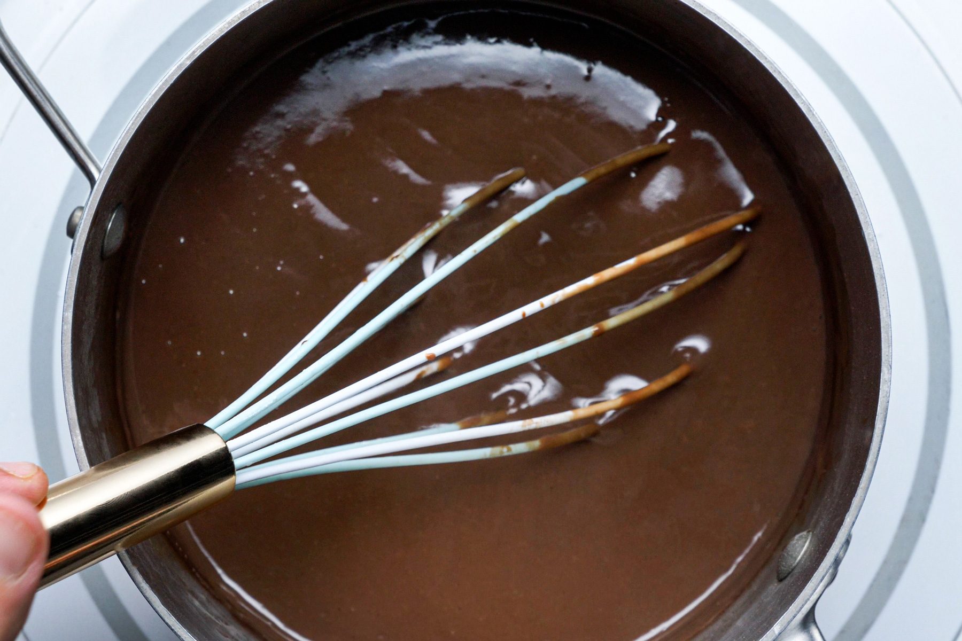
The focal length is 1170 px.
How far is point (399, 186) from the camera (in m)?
0.31
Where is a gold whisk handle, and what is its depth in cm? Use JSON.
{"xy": [133, 497], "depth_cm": 24.4}
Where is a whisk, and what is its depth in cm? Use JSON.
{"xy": [263, 446], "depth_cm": 28.0}
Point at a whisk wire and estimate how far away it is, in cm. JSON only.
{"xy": [471, 335], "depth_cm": 27.5}
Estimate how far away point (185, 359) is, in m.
0.32
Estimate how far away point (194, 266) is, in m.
0.32
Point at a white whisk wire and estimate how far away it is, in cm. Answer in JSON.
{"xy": [488, 371], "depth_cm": 28.2}
